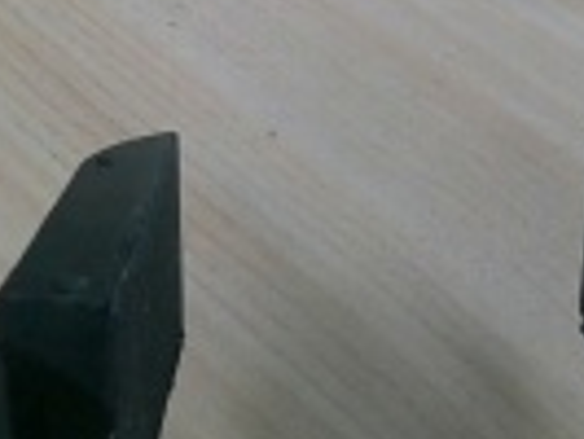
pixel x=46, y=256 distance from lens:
0.076 m
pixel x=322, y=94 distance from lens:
0.143 m
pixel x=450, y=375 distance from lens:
0.125 m
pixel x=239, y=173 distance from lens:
0.138 m
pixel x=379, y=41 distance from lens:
0.146 m
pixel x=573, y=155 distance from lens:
0.137 m
